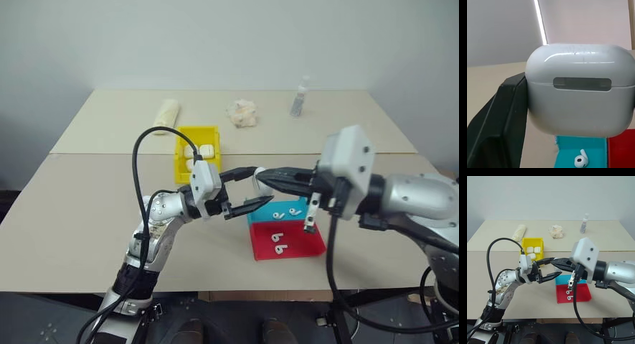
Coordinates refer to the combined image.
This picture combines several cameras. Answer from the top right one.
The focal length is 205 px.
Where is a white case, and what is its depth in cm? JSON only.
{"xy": [582, 88], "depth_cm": 8.6}
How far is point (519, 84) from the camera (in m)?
0.082
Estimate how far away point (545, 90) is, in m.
0.088
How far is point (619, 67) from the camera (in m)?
0.082
